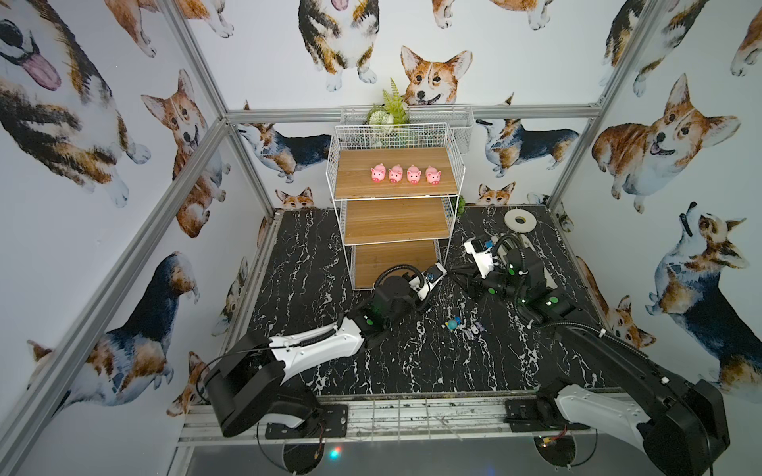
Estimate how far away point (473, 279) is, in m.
0.662
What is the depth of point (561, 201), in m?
1.225
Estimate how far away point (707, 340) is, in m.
0.654
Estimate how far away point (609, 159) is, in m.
0.950
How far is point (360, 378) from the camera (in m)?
0.827
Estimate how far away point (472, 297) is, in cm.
68.1
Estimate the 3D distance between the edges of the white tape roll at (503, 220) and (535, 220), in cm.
12.5
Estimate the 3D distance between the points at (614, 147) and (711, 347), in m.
0.587
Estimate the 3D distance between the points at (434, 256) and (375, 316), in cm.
49.3
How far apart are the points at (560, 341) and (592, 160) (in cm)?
75.6
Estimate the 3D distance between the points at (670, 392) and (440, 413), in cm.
50.6
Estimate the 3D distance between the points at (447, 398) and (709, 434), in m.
0.514
